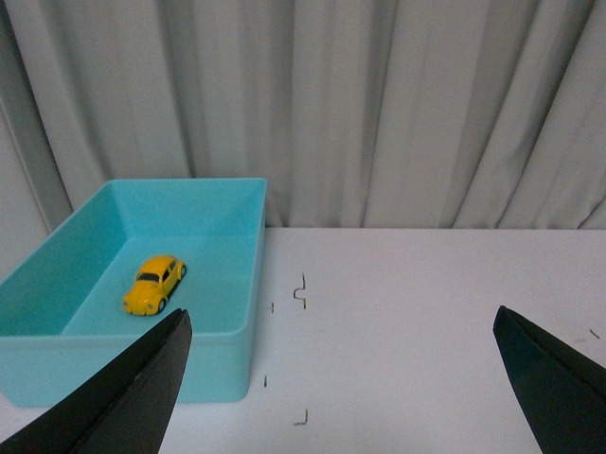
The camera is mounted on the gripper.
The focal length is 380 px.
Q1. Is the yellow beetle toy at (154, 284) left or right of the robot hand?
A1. left

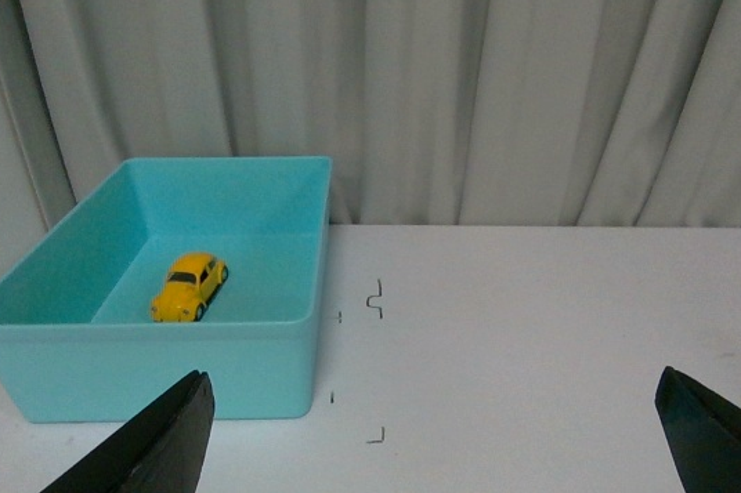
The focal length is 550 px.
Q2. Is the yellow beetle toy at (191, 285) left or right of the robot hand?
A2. left

